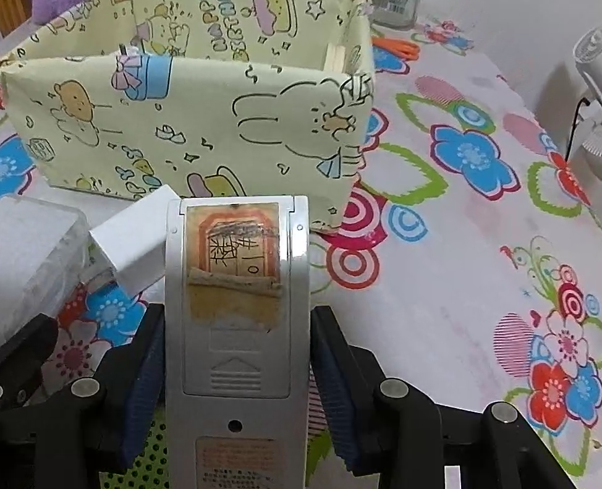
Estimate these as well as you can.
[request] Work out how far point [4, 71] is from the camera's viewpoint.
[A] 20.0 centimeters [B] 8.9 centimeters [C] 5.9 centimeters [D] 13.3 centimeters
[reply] [D] 13.3 centimeters
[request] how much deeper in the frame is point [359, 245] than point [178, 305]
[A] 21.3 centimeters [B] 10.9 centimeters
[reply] [B] 10.9 centimeters
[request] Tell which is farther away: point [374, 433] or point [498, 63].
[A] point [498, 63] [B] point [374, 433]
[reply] [A] point [498, 63]
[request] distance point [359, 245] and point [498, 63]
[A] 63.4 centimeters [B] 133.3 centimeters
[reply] [A] 63.4 centimeters
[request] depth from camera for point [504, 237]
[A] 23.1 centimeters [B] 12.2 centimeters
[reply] [A] 23.1 centimeters
